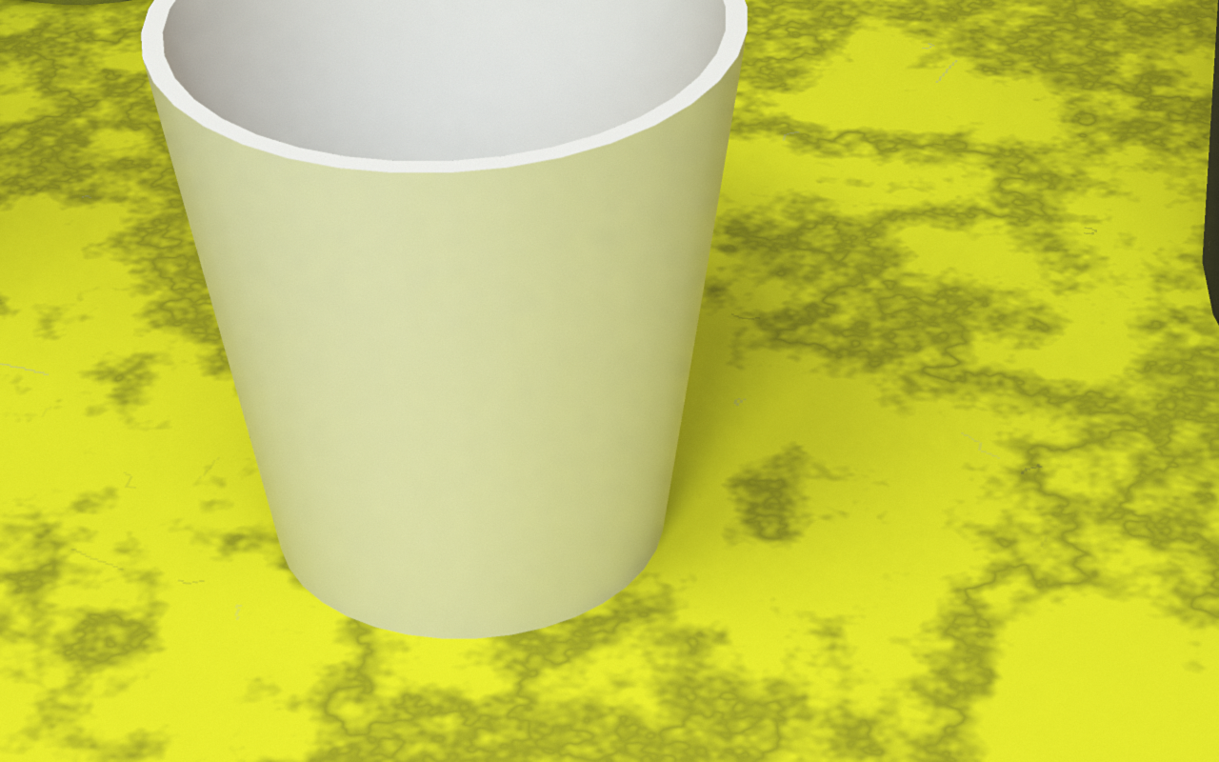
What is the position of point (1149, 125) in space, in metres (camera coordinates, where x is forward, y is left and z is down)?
(0.623, -0.100, -0.047)

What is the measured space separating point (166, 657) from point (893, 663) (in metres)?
0.11

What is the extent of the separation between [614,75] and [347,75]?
0.136ft

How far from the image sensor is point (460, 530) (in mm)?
485

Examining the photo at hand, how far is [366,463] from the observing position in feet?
1.57

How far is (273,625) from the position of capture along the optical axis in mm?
504

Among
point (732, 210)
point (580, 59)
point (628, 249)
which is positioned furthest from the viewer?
point (732, 210)

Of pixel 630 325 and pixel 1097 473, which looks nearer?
pixel 630 325

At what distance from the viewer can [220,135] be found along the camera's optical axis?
451 millimetres

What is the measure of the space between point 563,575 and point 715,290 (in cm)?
9.7

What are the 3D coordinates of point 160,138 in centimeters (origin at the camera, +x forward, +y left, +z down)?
(62.7, 8.4, -4.5)

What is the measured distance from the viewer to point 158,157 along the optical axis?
0.62 metres

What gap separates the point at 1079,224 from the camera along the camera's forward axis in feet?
1.95

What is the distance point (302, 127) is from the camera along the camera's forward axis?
0.52m

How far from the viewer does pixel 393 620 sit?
1.641ft

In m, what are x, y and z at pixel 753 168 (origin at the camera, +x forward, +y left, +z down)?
(0.613, -0.026, -0.039)

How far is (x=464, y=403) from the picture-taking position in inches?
18.44

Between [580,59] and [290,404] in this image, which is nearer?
[290,404]

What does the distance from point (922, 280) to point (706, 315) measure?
3.9 cm

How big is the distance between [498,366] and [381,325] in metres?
0.02

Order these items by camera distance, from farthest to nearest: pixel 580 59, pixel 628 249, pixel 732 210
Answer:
pixel 732 210
pixel 580 59
pixel 628 249

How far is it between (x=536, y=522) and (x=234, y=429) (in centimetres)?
8.0
